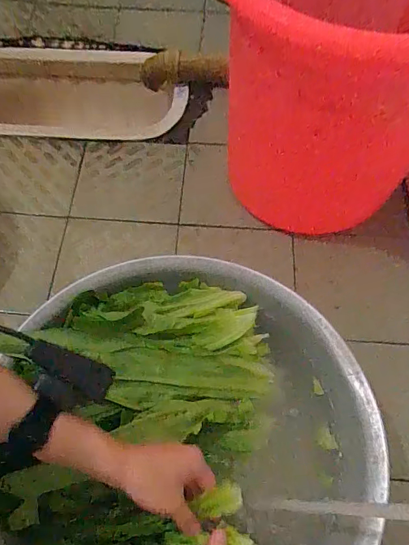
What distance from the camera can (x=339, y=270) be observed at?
2.159 ft

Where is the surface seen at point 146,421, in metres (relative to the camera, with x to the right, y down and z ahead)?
(-0.062, 0.162, 0.389)

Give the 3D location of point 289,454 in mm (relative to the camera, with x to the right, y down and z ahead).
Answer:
(100, 214, 427)

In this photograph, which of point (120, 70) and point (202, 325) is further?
point (120, 70)

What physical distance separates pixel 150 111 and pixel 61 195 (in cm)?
39.1

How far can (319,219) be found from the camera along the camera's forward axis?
34.48 inches

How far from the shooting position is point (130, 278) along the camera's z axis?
1.648ft

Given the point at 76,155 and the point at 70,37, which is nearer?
the point at 76,155

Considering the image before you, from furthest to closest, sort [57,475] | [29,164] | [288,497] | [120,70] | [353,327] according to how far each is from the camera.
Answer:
[120,70], [29,164], [353,327], [288,497], [57,475]

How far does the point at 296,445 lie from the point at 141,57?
2.922 feet

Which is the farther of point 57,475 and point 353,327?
point 353,327

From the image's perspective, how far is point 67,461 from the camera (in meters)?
0.280

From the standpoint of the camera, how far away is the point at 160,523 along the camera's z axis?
34.6cm

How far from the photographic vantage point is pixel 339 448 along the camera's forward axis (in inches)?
16.64

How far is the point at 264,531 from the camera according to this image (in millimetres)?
375

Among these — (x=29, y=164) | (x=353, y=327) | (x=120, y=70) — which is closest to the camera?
(x=353, y=327)

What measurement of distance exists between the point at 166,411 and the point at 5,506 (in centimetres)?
18.8

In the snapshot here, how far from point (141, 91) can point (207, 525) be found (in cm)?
95.8

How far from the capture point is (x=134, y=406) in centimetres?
40.8

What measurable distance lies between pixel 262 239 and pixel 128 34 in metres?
0.757

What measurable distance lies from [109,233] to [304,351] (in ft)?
1.337

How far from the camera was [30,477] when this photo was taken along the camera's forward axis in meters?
0.349

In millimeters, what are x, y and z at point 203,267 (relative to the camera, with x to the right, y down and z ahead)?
(-2, -1, 518)
